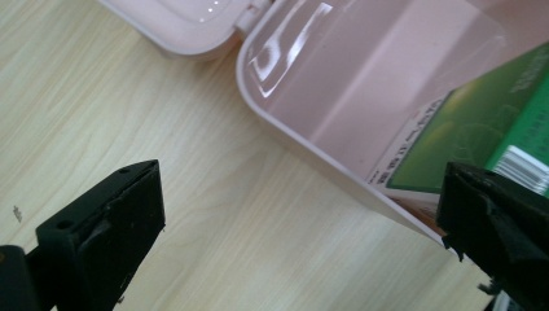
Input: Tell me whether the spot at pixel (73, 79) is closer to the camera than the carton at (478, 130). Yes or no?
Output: No
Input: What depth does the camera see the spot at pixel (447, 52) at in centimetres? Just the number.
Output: 25.8
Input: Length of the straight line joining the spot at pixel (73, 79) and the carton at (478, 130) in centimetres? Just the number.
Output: 31.9
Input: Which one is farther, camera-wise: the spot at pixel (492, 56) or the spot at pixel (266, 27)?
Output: spot at pixel (492, 56)
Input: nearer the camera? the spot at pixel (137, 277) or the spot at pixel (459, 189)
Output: spot at pixel (459, 189)
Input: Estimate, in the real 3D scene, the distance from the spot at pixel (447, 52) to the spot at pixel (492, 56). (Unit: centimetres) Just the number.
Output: 4.2
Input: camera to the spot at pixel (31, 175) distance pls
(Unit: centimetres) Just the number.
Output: 25.9
